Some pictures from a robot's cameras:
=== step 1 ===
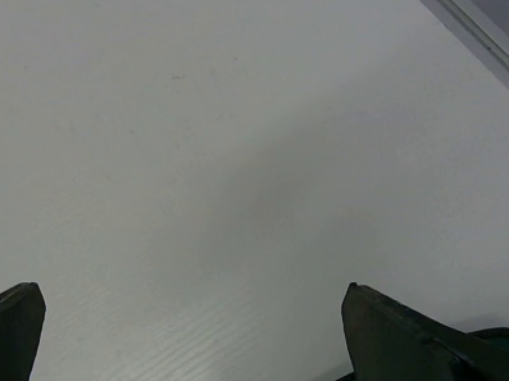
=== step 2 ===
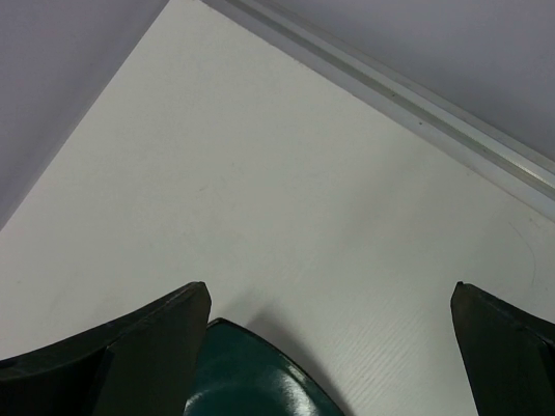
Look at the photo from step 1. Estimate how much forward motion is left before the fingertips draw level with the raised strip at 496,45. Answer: 25.0 cm
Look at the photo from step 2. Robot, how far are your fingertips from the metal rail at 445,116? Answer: 29.8 cm
